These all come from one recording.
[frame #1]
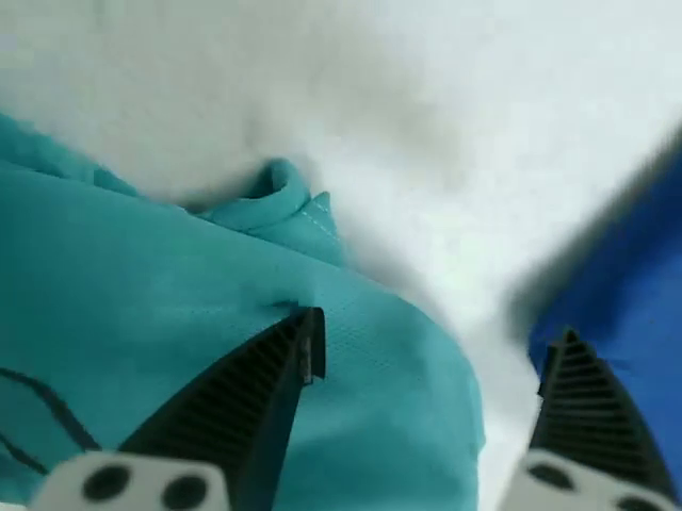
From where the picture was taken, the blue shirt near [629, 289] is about 5.8 inches away.
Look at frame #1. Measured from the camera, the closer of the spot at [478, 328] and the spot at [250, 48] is the spot at [250, 48].
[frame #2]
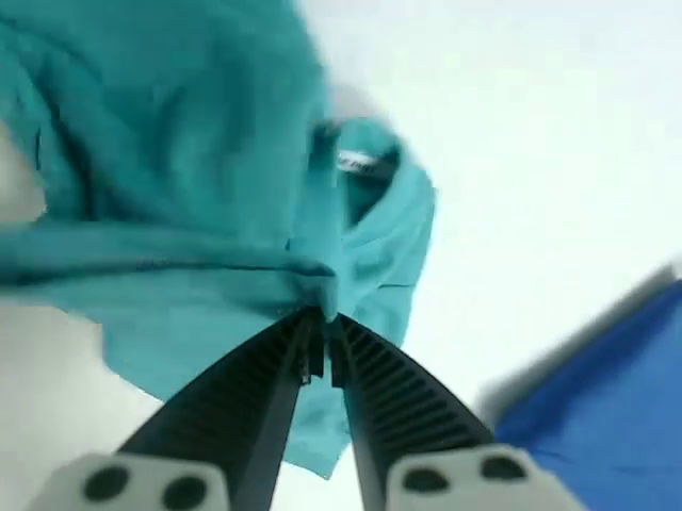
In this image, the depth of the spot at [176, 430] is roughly 3.4 inches.
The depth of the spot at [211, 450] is 3.2 inches.
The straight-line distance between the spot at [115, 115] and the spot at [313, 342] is 4.8 inches.
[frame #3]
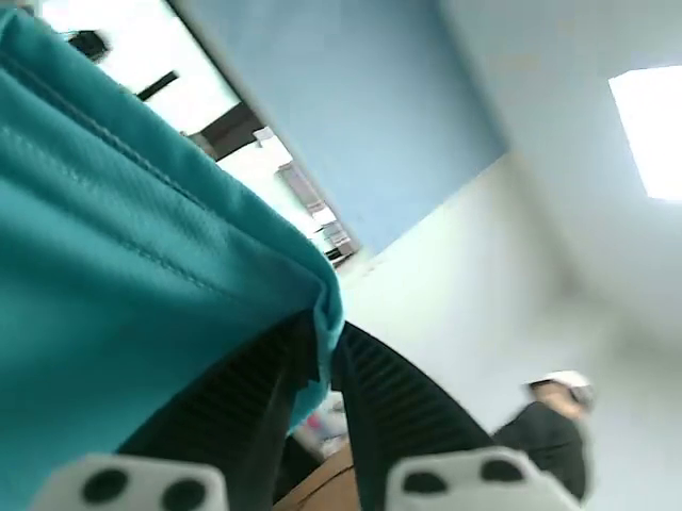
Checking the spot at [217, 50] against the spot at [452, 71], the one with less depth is the spot at [217, 50].
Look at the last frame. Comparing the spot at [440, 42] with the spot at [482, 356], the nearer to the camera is the spot at [440, 42].
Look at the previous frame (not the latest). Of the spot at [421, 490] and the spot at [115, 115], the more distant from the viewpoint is the spot at [115, 115].
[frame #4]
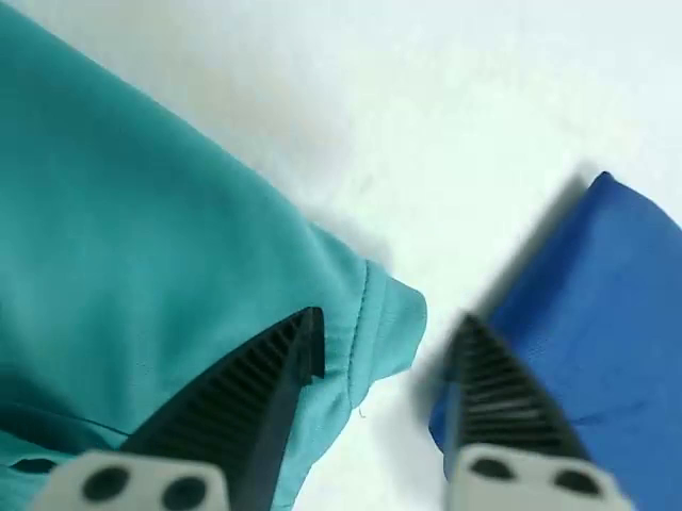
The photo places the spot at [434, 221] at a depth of 7.7 inches.
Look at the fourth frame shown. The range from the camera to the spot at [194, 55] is 7.0 inches.
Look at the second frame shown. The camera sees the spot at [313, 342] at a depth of 5.0 inches.
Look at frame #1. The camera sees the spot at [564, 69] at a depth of 5.8 inches.
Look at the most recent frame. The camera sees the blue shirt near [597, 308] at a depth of 7.5 inches.
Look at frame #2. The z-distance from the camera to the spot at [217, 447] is 3.2 inches.
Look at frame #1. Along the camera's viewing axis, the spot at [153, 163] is 6.1 inches out.
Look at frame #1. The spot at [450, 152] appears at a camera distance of 6.1 inches.
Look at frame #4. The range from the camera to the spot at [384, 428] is 7.9 inches.
